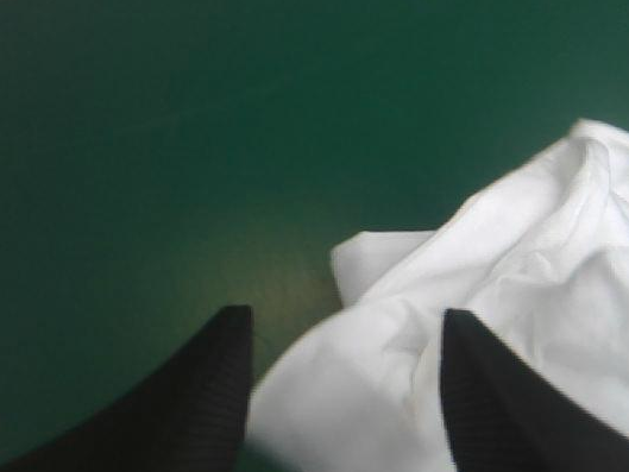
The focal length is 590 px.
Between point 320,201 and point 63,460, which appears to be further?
point 320,201

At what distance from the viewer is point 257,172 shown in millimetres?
340

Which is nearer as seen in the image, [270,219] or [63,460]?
[63,460]

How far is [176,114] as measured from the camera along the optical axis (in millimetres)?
376

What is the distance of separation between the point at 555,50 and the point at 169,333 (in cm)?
26.3

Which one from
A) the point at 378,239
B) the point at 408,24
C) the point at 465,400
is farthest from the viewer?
the point at 408,24

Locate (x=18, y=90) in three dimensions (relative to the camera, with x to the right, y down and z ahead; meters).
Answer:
(-0.211, -0.104, 0.427)

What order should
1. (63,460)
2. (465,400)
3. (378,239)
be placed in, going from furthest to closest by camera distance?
(378,239), (465,400), (63,460)

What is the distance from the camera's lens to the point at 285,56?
0.374 m

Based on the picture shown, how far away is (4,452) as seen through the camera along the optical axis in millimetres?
305

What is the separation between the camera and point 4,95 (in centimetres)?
42.7

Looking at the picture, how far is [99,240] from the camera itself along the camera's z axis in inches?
13.72

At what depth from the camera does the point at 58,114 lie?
403mm

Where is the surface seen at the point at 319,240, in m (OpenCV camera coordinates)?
(0.003, 0.002, 0.311)

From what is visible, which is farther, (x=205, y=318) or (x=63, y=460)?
(x=205, y=318)

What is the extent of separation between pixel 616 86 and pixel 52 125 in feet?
1.148

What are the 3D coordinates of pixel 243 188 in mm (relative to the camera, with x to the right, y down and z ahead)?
(-41, -27, 338)

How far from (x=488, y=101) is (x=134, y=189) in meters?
0.213

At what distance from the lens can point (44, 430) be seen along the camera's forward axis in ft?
0.999

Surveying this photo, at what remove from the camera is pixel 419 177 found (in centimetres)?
31.1

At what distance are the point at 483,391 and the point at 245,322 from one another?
4.4 cm
